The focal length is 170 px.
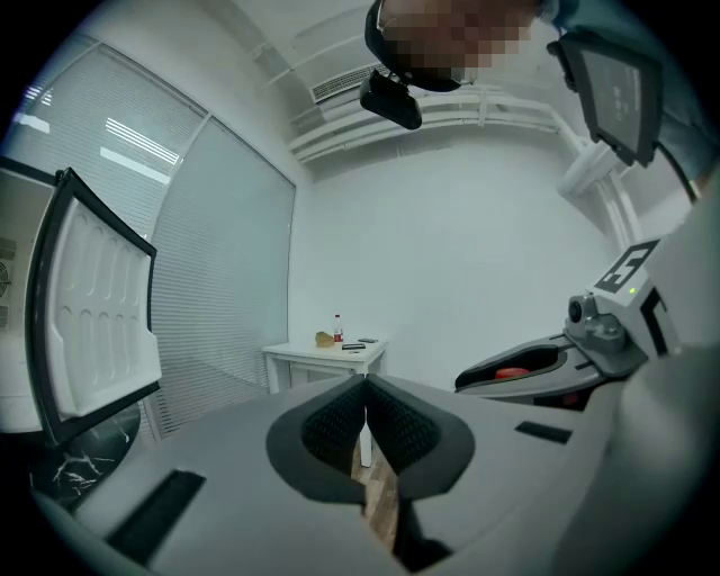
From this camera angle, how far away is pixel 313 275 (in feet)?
5.29

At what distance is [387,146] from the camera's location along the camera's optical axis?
1.58 metres

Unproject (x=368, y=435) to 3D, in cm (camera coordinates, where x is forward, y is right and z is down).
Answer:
(80.9, 3.5, 85.2)

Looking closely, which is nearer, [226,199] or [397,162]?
[226,199]

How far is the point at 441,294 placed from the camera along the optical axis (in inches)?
50.23

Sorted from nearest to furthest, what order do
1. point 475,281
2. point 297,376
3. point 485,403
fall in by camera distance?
point 485,403
point 475,281
point 297,376

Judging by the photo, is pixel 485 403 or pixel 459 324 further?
pixel 459 324

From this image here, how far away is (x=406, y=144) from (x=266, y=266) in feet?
6.26

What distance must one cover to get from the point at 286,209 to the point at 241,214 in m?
0.53

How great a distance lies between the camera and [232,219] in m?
0.96

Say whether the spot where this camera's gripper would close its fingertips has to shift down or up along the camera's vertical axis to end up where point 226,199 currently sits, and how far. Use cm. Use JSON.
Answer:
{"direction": "up", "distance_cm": 67.3}

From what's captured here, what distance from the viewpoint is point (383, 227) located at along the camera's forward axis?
1477 millimetres

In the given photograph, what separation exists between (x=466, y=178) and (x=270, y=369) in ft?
7.67

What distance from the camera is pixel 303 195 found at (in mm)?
1689

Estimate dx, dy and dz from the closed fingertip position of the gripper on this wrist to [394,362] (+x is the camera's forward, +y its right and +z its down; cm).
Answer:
(122.3, 25.7, 55.4)

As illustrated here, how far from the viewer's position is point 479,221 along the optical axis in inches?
48.04

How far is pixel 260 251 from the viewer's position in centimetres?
119.6

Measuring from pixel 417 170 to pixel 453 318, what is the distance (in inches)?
56.52

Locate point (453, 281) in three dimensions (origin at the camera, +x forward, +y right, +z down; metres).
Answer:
(1.255, 0.726, -0.063)

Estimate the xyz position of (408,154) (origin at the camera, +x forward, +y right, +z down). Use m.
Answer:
(1.485, 0.491, -1.428)

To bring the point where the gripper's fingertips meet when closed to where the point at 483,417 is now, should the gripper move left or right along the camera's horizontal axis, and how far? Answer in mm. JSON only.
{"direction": "right", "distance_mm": 40}

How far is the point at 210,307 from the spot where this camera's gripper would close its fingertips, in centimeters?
115.2

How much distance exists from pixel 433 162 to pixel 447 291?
1.29m

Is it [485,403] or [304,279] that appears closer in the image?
[485,403]

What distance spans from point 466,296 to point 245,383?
174.4 cm

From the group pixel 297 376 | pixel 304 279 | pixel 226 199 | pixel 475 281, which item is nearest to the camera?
pixel 226 199

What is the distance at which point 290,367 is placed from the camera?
4.453ft
